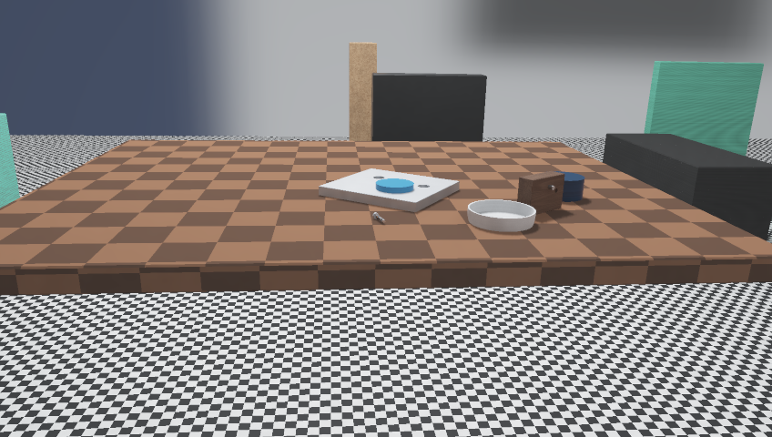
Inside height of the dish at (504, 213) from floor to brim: 14 millimeters
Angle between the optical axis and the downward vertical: 73 degrees
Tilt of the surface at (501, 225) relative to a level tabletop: 84 degrees
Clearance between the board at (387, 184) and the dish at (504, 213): 66 millimeters
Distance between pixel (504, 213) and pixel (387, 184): 166 millimeters
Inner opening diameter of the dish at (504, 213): 79 millimeters
